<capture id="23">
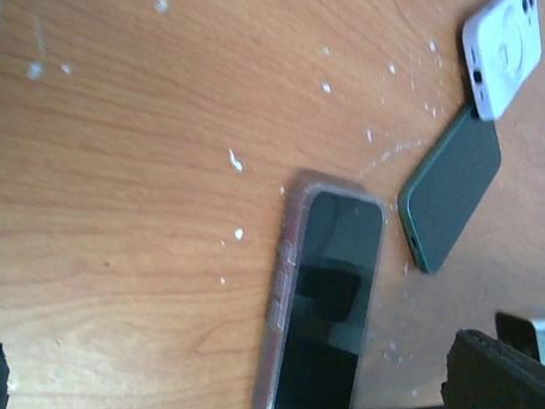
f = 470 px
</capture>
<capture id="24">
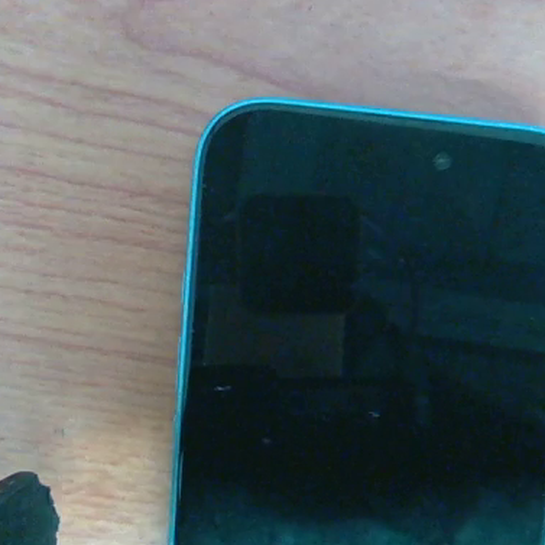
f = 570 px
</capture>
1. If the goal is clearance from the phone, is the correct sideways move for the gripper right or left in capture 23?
left
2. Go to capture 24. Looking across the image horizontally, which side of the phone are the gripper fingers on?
left
